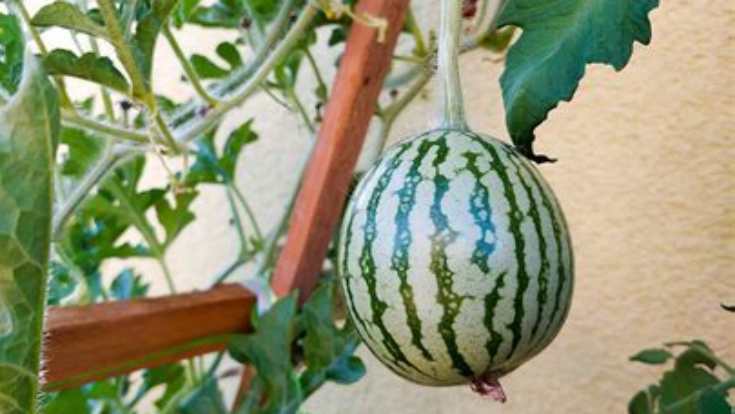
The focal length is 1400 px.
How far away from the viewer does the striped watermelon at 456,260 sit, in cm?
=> 45.7 centimetres
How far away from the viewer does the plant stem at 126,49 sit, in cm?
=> 55.7 centimetres
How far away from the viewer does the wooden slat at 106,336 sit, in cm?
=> 60.7 centimetres
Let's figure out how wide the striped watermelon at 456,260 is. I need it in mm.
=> 87 millimetres
